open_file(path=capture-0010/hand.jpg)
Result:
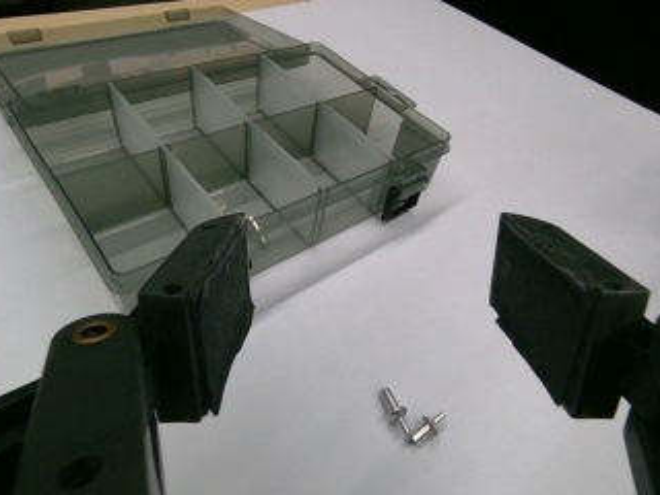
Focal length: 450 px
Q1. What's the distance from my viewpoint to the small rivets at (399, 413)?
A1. roughly 181 millimetres

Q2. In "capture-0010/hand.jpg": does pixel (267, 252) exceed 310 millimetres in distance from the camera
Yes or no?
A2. no

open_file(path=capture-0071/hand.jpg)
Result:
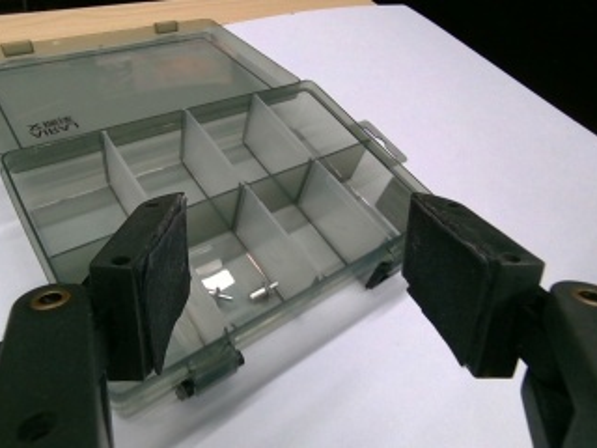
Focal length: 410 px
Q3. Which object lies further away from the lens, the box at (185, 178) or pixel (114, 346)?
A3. the box at (185, 178)

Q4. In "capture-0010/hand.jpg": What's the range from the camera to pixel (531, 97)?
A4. roughly 411 millimetres

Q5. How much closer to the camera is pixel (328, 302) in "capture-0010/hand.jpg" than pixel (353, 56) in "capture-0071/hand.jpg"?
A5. 188 millimetres

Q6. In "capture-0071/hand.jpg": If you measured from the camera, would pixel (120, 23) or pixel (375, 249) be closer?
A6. pixel (375, 249)

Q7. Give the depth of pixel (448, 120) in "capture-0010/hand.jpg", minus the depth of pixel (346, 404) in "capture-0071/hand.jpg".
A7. 162 millimetres

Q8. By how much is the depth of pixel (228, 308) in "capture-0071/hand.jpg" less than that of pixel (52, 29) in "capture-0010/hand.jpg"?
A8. 133 millimetres

